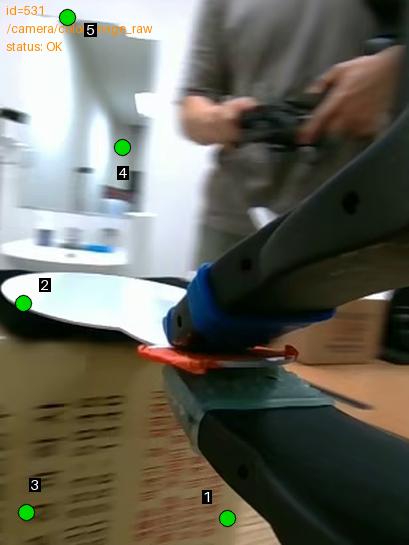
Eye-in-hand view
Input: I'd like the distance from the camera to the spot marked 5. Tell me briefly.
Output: 246.9 cm, roughly.
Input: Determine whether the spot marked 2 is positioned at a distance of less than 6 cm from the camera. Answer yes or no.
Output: no
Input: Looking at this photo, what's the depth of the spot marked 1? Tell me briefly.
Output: About 19.2 cm.
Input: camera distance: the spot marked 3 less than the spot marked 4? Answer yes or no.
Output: yes
